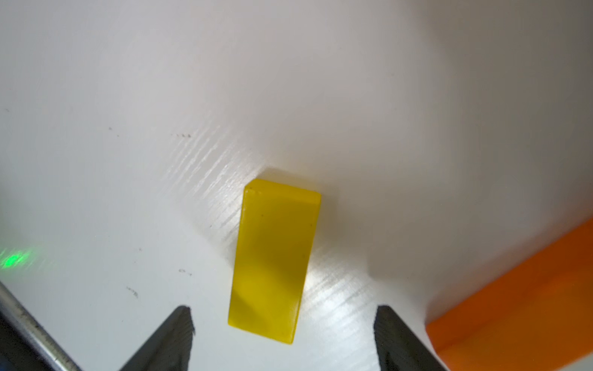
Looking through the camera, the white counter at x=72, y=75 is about 0.10 m away.
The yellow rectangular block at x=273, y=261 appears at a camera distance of 0.10 m.
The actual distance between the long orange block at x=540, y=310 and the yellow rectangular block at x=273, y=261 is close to 0.09 m.
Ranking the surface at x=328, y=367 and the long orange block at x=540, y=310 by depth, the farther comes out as the surface at x=328, y=367.
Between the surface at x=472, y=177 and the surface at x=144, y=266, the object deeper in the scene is the surface at x=144, y=266.
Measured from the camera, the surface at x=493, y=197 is 0.10 m away.
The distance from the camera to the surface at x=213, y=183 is 0.11 m.
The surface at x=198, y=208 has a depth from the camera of 0.11 m.
